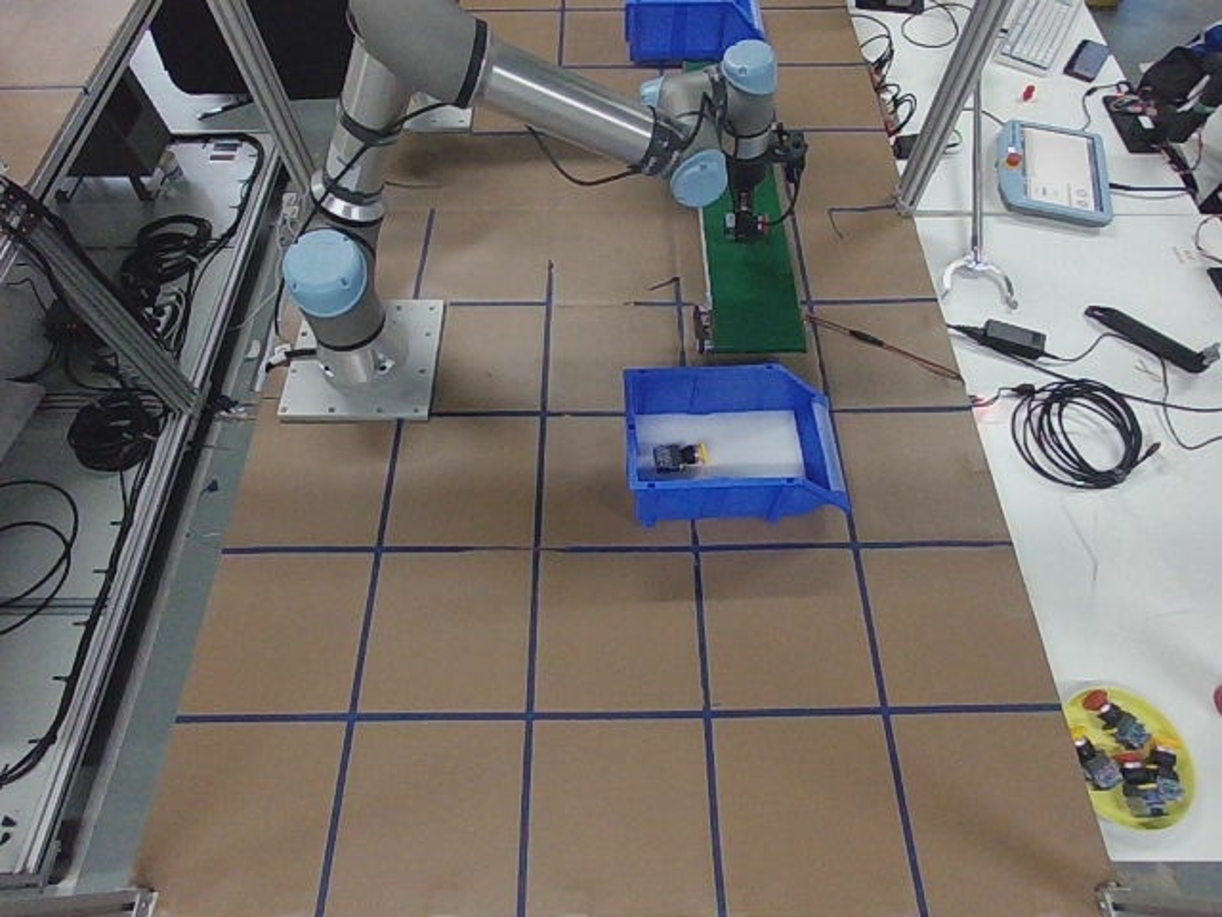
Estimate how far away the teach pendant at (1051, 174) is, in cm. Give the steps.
Opposite edges: (994, 167), (1108, 180)
True span ~ 24.1 cm
Span in pixels = sqrt((1108 - 994)**2 + (180 - 167)**2) = 115 px
Focal length ~ 700 px
Distance from the camera = focal length * true span / span in pixels = 700 * 24.1 / 115 = 146.7 cm
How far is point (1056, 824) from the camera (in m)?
0.871
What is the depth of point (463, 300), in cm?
130.3
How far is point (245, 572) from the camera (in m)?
1.046
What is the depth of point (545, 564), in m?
1.050
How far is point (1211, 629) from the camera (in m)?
1.063
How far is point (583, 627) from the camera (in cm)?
100.4
